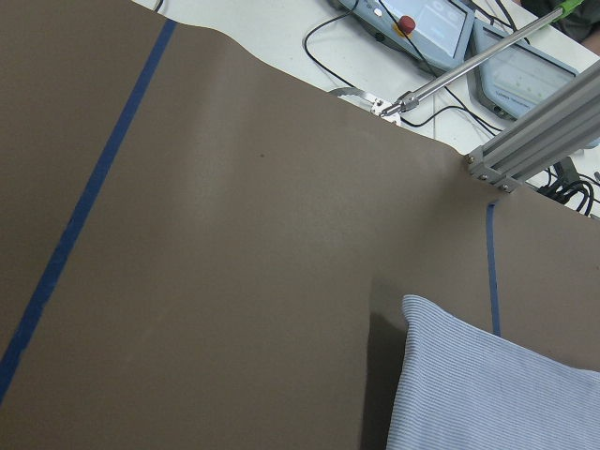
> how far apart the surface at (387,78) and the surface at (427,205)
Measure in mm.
approx. 324 millimetres
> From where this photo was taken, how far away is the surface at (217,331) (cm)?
approx. 32.3 centimetres
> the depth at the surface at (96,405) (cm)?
approx. 27.2 centimetres
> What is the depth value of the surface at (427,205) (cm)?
approx. 47.4 centimetres
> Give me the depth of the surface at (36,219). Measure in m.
approx. 0.303 metres
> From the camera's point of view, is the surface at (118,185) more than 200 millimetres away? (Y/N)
Y
